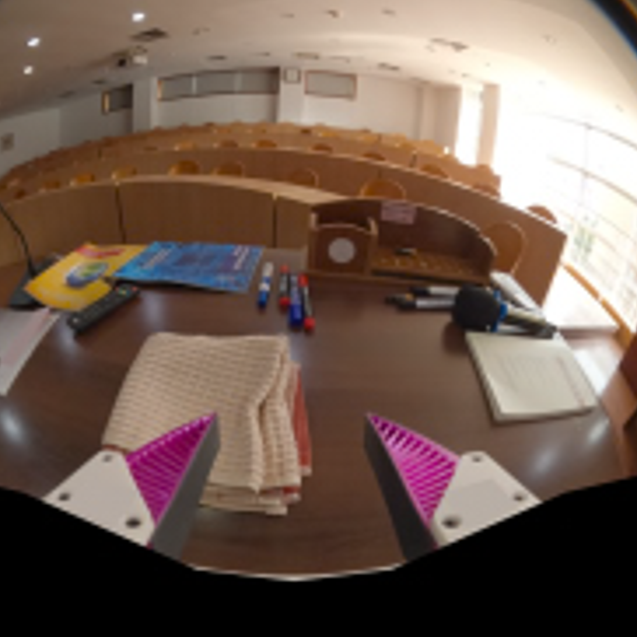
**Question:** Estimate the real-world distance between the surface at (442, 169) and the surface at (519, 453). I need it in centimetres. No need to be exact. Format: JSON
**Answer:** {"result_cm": 373}

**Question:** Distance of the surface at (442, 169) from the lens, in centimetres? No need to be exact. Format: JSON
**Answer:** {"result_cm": 320}

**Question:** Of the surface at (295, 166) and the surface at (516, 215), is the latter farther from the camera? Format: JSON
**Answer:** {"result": false}

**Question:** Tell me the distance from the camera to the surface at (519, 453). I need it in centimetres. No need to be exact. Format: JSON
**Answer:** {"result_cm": 29}

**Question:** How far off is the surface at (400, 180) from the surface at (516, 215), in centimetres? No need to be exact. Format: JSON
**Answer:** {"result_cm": 110}

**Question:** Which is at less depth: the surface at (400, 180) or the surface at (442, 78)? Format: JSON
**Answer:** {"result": "surface at (400, 180)"}

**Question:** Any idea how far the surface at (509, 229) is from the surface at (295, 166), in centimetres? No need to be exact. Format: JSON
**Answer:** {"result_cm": 214}

